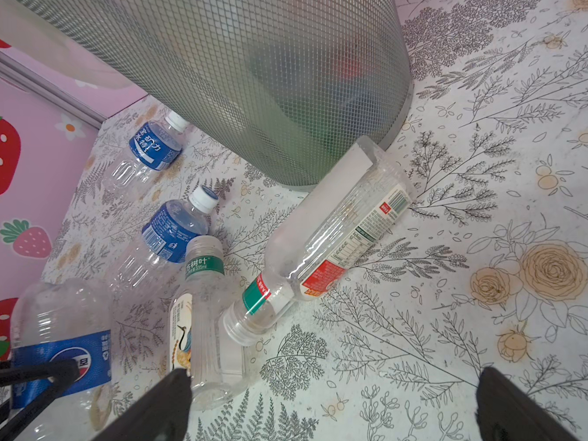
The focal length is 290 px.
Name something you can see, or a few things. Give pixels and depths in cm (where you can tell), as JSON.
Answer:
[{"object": "crane-label bottle", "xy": [200, 326], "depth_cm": 28.7}, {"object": "Pepsi bottle", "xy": [54, 322], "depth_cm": 27.2}, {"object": "blue-label bottle", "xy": [173, 235], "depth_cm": 37.8}, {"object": "long clear bottle", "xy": [341, 231]}]

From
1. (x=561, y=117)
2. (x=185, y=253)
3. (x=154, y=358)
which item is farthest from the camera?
(x=154, y=358)

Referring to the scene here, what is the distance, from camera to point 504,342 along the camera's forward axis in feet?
0.614

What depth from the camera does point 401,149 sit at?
0.954 ft

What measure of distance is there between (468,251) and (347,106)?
0.498ft

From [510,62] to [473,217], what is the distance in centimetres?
15.3

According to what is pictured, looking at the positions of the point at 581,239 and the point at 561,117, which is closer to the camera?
the point at 581,239

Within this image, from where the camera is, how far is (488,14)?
286 mm

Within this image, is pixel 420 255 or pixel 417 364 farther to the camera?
pixel 420 255

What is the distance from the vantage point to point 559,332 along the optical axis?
172 mm

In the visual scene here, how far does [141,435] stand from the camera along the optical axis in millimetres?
77

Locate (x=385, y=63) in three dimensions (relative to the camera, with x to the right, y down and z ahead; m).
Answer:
(0.080, -0.128, 0.245)

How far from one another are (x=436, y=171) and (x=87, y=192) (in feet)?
2.436

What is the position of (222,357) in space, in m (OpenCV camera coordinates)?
(-0.062, 0.115, 0.279)

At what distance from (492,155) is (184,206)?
35.0 cm

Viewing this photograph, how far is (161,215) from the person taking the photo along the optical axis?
0.381 metres

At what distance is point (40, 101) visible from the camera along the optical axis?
2.619ft

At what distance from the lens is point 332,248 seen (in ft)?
0.765
